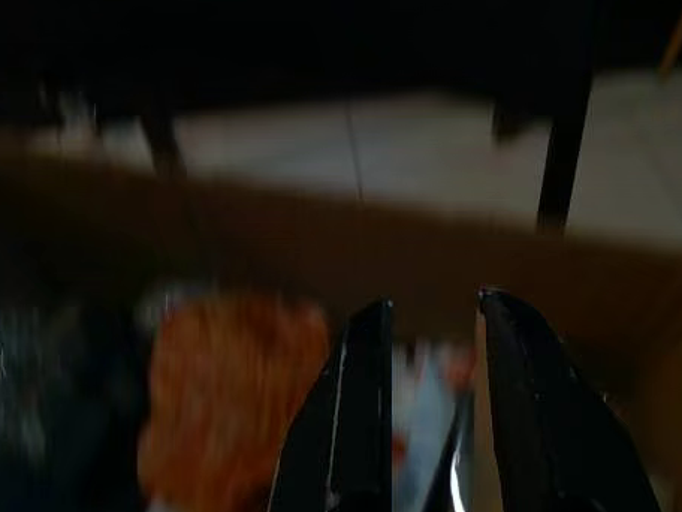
How far does the orange wrapper at [219, 386] lie from the point of view of this shot?
Answer:
31.0 centimetres.
For the log: distance between the orange wrapper at [219, 386] and the spot at pixel [588, 395]?
Answer:
25.4 centimetres.
Is the spot at pixel [322, 340] or the spot at pixel [588, 395] the nearer one?
Answer:
The spot at pixel [588, 395].
How far is the spot at pixel [370, 358] to the spot at pixel [322, 340]?
Answer:
27.8 centimetres.
Estimate the camera's range to the spot at pixel [368, 208].
Answer:
33.5 centimetres.
Using depth, how far is the spot at pixel [667, 276] from the spot at pixel [63, 381]?
Answer:
32.1 centimetres.
How far away does the spot at pixel [62, 361] sit from the point where this was shot?
Answer:
33.4 centimetres.
Compare the spot at pixel [370, 358] with the spot at pixel [667, 276]: which one is closer to the camera?
Answer:
The spot at pixel [370, 358].
